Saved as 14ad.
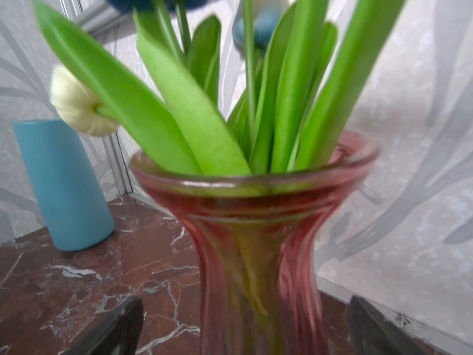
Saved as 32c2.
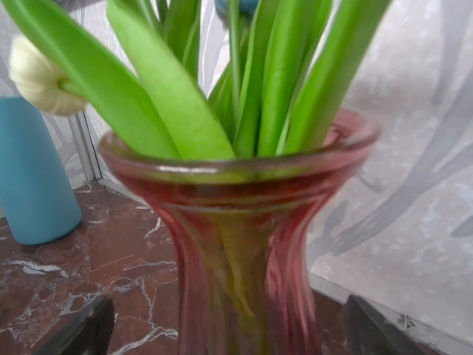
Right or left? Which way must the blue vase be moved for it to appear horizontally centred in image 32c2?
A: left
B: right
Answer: B: right
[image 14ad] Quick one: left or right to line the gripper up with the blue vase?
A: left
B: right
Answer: A: left
